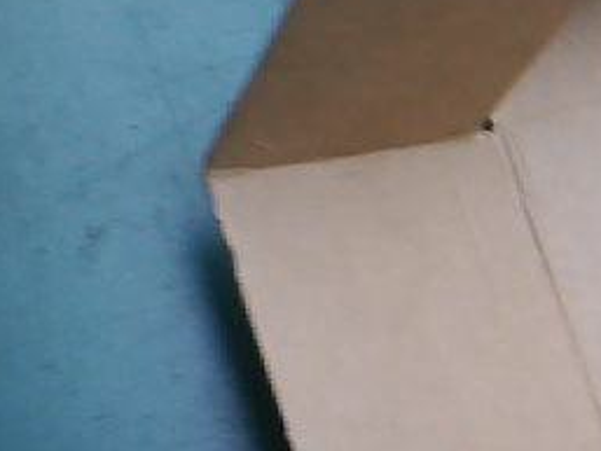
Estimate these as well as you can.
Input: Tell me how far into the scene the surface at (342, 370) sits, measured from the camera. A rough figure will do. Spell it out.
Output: Twelve inches.
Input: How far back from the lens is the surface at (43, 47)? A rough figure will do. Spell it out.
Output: Thirteen inches.
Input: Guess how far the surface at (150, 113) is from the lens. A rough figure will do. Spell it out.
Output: Thirteen inches.
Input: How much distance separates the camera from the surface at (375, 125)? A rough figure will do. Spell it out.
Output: Thirteen inches.
